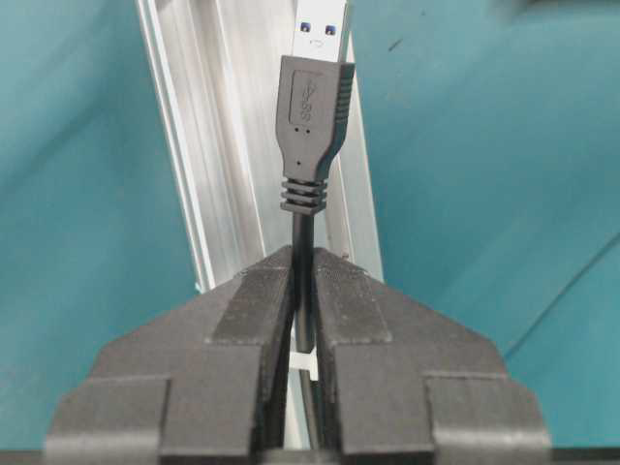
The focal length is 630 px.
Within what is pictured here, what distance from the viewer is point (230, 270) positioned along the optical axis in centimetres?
20.0

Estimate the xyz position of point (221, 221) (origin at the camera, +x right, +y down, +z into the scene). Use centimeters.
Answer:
(-2.7, -0.6, 19.8)

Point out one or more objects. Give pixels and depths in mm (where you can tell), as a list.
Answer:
- rail [233, 127]: 195 mm
- cable [302, 281]
- plug [312, 116]: 145 mm

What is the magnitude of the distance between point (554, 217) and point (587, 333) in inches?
2.55

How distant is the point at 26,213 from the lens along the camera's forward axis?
200 mm

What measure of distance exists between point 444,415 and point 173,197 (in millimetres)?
159

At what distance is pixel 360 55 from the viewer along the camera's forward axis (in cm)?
23.1

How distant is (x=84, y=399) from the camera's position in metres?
0.074

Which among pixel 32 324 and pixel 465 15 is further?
pixel 465 15

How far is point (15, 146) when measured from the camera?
19.4 centimetres

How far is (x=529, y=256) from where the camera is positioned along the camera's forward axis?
278 millimetres

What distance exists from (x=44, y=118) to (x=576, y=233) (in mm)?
226

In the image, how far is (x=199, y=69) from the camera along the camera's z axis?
185 mm

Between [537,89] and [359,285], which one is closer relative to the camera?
[359,285]

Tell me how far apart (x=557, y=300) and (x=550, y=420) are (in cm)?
6.2

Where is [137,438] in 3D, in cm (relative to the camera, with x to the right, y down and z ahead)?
(-1.9, 2.2, 6.9)

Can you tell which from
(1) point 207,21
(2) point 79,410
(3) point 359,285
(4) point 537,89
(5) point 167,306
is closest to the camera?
(2) point 79,410

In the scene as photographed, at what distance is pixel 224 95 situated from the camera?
19.2 cm
